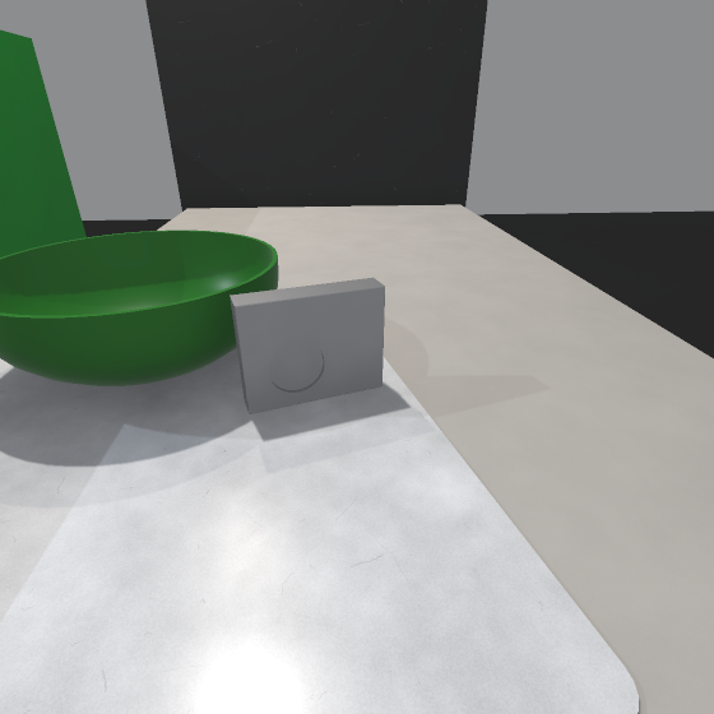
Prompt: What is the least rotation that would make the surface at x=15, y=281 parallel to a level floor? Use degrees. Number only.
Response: 81

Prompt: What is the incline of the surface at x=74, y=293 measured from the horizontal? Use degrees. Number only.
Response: 55

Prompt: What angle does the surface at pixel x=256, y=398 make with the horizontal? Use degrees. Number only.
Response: 90

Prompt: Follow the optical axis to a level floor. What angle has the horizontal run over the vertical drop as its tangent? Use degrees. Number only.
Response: 62

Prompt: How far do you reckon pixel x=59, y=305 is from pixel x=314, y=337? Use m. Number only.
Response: 0.246

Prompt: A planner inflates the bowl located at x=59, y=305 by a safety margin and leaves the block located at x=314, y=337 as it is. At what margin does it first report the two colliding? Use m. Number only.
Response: 0.005

